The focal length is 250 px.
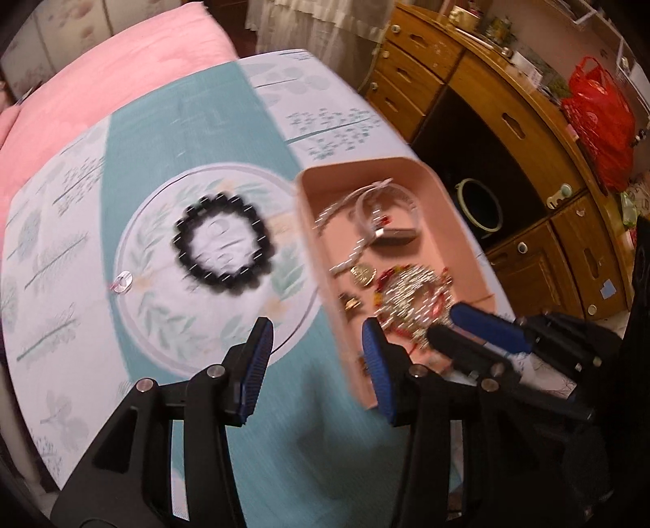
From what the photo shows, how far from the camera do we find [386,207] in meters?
0.241

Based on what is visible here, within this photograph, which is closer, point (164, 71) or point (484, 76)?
point (484, 76)

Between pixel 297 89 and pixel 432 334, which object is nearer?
pixel 432 334

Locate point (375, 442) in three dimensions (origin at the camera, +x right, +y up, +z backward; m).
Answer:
(0.048, -0.160, -0.166)

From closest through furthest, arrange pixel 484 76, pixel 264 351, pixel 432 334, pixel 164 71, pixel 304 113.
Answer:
pixel 264 351 < pixel 432 334 < pixel 304 113 < pixel 484 76 < pixel 164 71

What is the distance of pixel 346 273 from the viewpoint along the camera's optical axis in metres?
0.212

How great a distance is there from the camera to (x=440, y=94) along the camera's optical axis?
2.090 feet

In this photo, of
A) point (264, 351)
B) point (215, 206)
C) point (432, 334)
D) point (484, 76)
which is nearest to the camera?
point (264, 351)

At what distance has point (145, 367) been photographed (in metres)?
0.163

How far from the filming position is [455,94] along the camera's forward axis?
0.613 m

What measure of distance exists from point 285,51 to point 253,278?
41.6cm

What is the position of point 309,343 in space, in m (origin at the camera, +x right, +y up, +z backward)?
(-0.007, -0.070, -0.191)

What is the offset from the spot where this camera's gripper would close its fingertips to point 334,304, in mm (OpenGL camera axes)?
(11, 2, -34)

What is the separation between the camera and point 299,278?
20.9 cm

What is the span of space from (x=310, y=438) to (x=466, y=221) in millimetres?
935

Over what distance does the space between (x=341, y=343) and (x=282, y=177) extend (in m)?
0.167

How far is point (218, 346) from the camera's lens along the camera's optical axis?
0.593 ft

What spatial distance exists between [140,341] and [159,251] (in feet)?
0.279

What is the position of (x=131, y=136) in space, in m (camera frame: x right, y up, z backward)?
(-0.259, 0.164, -0.242)

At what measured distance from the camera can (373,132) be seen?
283mm

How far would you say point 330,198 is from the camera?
228 mm

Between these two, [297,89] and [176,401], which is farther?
[297,89]

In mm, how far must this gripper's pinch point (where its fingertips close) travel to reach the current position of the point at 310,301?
73

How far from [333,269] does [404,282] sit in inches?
2.42

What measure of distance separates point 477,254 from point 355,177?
163mm

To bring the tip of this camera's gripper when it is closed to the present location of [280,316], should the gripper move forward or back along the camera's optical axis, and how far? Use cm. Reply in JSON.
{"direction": "forward", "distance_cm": 6.6}

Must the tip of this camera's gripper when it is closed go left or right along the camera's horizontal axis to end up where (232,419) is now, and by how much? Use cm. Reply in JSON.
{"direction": "left", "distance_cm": 2.7}
